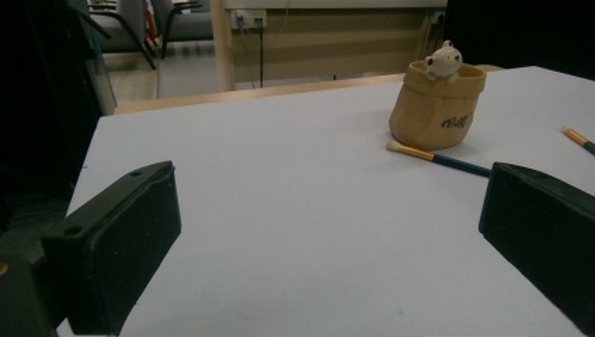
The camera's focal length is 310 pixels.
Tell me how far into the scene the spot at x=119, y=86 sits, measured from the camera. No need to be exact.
255 cm or so.
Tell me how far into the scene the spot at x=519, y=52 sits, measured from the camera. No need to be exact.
118 cm or so.
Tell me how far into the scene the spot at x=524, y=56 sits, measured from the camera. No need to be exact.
116 cm or so.
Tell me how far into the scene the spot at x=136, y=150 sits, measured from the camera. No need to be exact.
30 cm or so.
